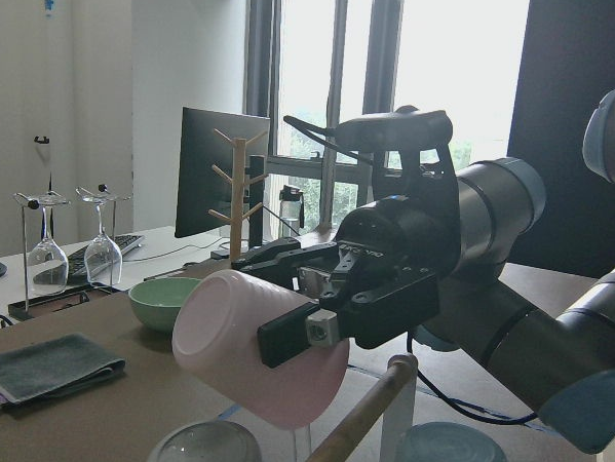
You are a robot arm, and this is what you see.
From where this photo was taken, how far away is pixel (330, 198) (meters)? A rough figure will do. The camera sees pixel (330, 198) at a depth of 1.57 m.
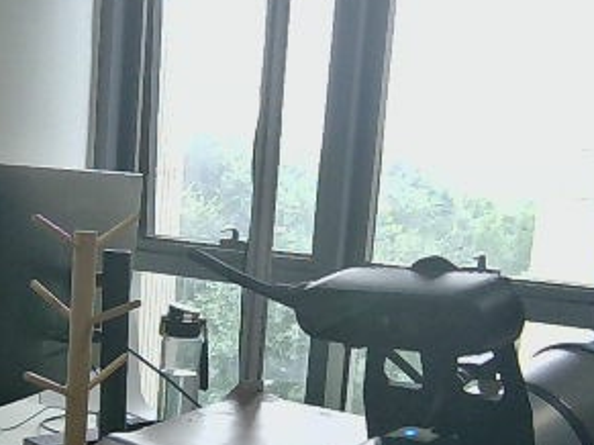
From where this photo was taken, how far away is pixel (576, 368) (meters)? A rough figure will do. The camera sees pixel (576, 368) at a depth of 0.45 m.
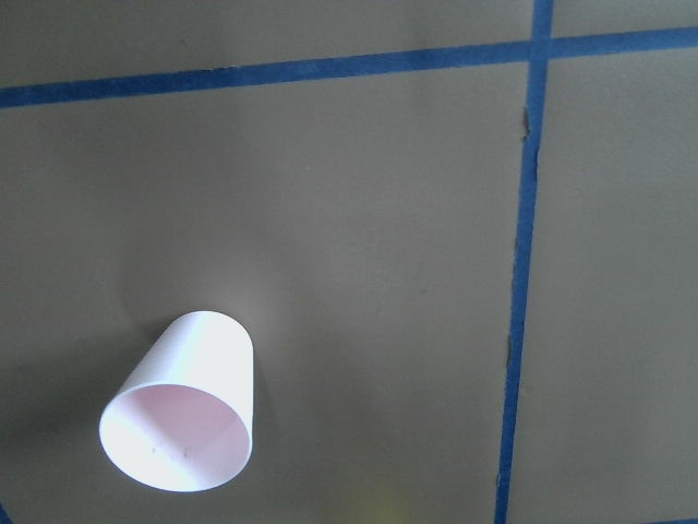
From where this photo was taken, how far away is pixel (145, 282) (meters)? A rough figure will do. The camera sees pixel (145, 282) at a depth of 0.31 m.
